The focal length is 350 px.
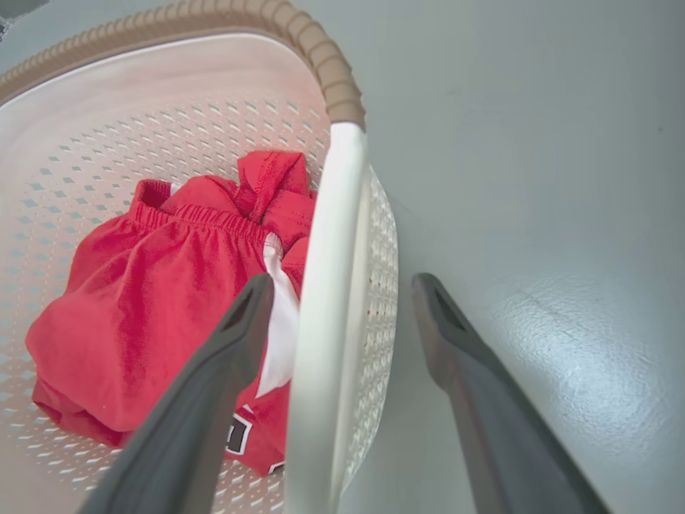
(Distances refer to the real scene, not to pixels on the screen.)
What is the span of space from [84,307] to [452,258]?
0.689 ft

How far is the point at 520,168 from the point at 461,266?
7.1cm

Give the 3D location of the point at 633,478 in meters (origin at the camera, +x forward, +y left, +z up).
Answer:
(0.154, -0.131, -0.100)

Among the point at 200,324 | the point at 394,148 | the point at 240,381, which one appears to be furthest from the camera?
the point at 394,148

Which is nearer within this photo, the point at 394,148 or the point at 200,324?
the point at 200,324

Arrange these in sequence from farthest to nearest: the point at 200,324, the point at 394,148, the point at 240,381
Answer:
the point at 394,148 > the point at 200,324 > the point at 240,381

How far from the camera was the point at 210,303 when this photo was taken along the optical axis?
0.176 metres

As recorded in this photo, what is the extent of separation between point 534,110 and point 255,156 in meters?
0.172

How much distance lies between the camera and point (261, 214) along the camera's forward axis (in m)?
0.197

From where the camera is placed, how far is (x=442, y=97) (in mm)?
234

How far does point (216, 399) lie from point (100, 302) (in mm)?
144

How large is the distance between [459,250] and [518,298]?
4.4 cm

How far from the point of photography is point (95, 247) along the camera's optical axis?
19.6 centimetres

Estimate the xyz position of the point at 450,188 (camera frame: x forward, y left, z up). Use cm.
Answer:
(22.9, -7.1, 4.5)

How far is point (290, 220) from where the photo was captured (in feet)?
0.630

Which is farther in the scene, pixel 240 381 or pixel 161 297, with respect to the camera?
pixel 161 297

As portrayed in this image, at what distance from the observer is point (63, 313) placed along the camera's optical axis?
17.3 cm

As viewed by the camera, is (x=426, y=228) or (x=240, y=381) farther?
(x=426, y=228)

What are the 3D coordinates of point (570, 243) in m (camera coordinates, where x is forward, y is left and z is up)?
(0.202, -0.132, 0.008)

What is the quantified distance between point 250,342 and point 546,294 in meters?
0.182

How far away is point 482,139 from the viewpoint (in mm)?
227

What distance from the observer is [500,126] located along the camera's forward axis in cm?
22.4

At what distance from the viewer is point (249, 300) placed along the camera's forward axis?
0.090m
